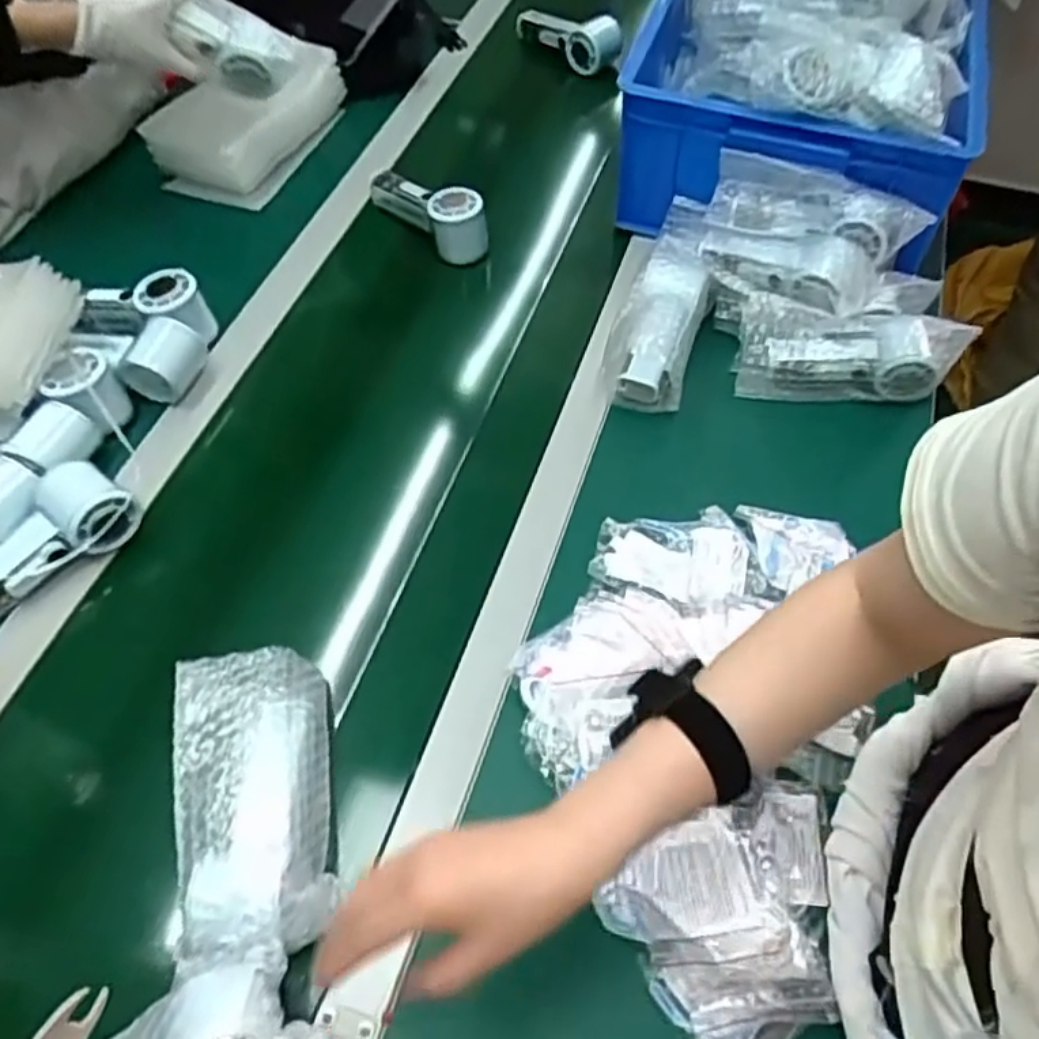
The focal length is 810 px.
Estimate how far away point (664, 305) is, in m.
0.769
